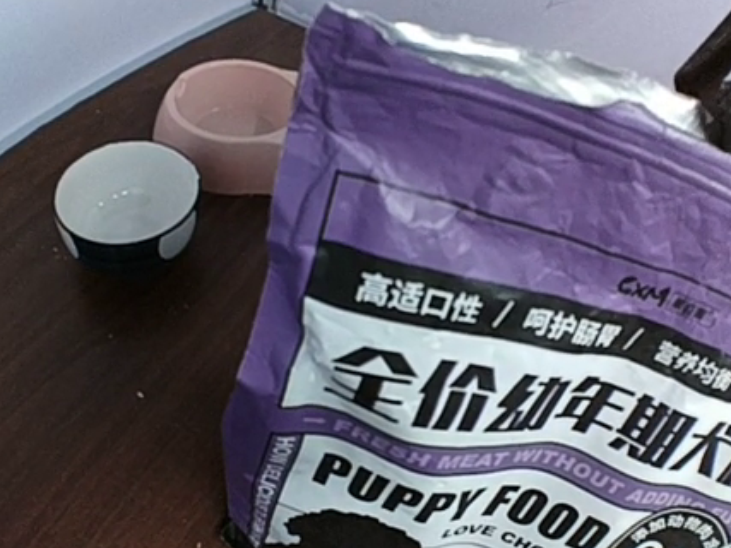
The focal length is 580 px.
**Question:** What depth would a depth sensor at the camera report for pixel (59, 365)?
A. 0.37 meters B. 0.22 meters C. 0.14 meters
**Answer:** A

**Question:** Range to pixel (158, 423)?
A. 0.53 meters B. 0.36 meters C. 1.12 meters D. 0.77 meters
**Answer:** B

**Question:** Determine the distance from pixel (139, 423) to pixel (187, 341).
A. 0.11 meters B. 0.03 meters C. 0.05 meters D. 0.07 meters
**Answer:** D

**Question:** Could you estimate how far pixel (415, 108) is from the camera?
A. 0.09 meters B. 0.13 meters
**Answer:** B

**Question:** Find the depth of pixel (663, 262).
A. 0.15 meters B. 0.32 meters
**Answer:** A

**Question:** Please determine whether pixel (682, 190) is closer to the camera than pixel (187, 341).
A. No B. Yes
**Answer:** B

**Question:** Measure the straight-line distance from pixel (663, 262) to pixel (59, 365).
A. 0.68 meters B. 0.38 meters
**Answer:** B

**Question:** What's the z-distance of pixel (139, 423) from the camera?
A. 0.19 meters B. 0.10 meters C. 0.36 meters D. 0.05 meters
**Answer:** C

